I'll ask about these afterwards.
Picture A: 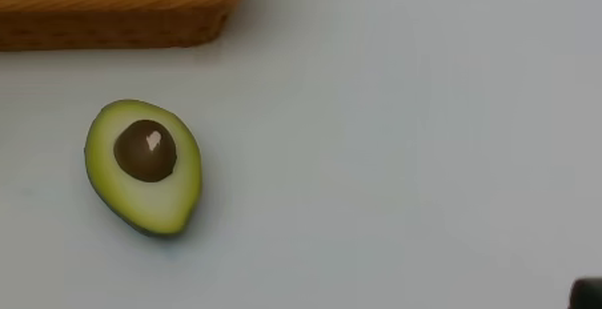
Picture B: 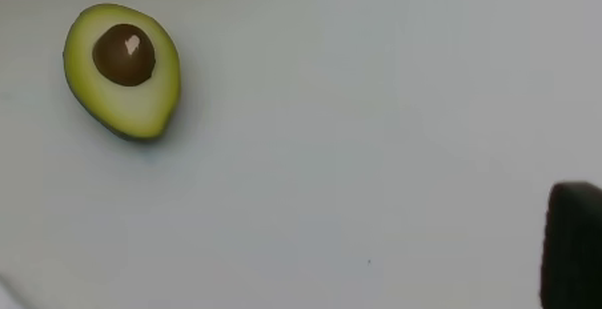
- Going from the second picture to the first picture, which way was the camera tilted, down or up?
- Up
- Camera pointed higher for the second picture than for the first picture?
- No
